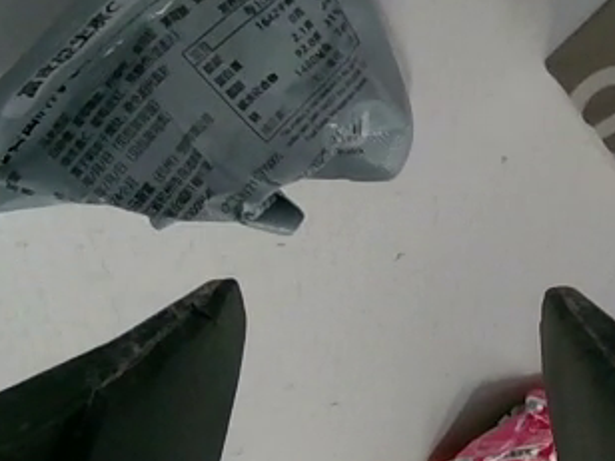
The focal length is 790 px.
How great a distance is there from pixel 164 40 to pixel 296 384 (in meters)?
0.172

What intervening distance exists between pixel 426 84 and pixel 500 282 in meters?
0.115

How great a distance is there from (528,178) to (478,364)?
12.3cm

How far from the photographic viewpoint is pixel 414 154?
21.4 cm

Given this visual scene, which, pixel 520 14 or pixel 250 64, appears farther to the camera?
pixel 520 14

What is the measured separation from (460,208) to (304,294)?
5.6 cm

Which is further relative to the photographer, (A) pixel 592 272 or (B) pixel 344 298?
(A) pixel 592 272

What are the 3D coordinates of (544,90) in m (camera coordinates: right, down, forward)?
(0.065, -0.038, 0.209)

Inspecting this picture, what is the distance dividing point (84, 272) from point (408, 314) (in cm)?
11.8

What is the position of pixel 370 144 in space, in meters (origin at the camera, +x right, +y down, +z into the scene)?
(0.015, -0.019, 0.177)

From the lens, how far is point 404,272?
260 millimetres

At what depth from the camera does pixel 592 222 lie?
0.272 metres

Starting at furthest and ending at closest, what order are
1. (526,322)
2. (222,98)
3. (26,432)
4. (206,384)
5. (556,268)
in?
(526,322)
(556,268)
(222,98)
(206,384)
(26,432)

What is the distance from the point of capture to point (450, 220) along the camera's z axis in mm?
245

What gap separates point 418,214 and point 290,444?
0.478 ft

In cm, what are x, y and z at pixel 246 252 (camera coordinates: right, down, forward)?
(-1.6, 0.6, 22.7)

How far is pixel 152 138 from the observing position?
0.500 ft

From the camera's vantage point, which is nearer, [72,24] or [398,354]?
[72,24]

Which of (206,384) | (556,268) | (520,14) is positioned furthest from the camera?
(556,268)

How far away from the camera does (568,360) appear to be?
11.1cm

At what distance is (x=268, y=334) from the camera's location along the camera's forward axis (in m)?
0.265

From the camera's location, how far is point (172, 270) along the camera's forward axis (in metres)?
0.224

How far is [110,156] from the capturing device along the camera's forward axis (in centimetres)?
15.2
